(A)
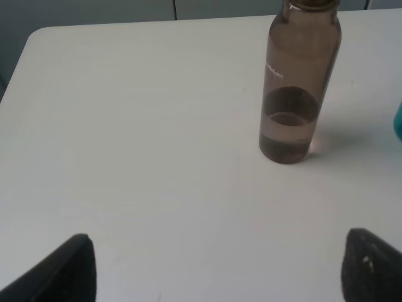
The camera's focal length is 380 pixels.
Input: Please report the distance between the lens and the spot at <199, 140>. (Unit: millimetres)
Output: ~486 millimeters
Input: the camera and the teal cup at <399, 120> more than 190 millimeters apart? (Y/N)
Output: Y
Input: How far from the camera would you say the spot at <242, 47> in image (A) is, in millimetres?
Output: ~604 millimeters
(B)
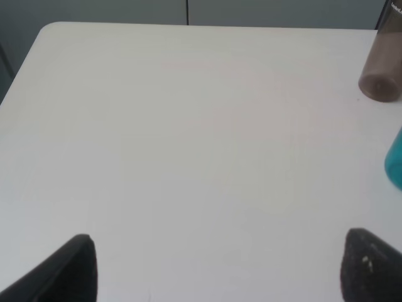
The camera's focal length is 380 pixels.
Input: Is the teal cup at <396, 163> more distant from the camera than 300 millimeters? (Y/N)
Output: Y
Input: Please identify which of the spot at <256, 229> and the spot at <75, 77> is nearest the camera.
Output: the spot at <256, 229>
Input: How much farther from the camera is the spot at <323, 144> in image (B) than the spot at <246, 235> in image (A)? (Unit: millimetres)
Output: 93 millimeters
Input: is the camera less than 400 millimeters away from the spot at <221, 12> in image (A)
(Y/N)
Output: N
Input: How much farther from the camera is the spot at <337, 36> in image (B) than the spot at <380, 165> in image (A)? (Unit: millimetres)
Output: 198 millimeters
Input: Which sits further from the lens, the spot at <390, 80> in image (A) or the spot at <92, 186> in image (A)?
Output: the spot at <390, 80> in image (A)
